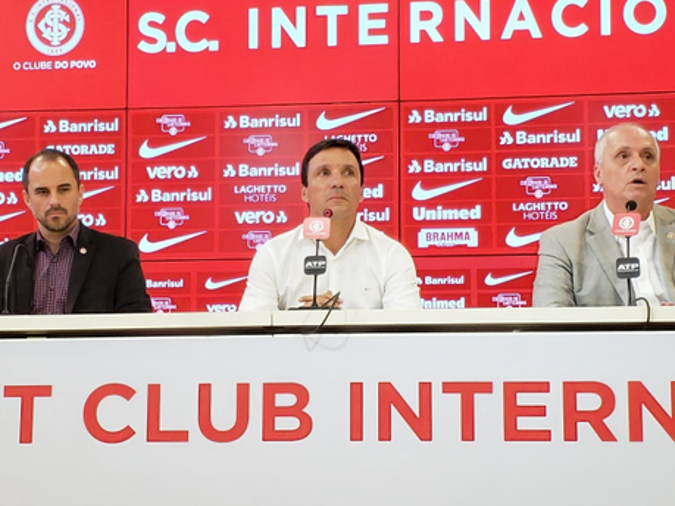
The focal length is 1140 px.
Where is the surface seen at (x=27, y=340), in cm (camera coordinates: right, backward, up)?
(-65, -233, -18)

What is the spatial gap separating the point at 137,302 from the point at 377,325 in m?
1.24

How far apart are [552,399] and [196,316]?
0.73 meters

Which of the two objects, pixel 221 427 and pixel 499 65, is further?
pixel 499 65

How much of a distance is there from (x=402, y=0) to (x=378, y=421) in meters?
2.55

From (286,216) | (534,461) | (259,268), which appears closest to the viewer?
(534,461)

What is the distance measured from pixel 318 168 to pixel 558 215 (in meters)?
1.30

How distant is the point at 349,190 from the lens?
130 inches

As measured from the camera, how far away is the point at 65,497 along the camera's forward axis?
226cm

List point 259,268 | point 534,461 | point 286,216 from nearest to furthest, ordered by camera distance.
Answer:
point 534,461
point 259,268
point 286,216

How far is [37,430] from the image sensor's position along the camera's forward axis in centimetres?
229

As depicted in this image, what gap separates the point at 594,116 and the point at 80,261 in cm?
206

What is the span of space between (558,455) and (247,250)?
2.30m

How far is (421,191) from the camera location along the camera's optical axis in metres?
4.34

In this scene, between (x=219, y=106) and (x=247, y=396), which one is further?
(x=219, y=106)

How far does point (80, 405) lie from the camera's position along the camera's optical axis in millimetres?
2299

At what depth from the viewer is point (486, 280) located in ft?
14.1

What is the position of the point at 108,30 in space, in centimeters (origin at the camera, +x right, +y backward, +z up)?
(-92, -448, 89)

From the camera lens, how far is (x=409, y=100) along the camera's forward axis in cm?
439

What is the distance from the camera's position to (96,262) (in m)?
3.34

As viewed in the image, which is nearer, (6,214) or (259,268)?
(259,268)

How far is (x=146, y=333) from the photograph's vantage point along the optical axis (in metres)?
2.39

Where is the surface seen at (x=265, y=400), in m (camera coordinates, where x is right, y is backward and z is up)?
(-0.15, -2.28, -0.30)
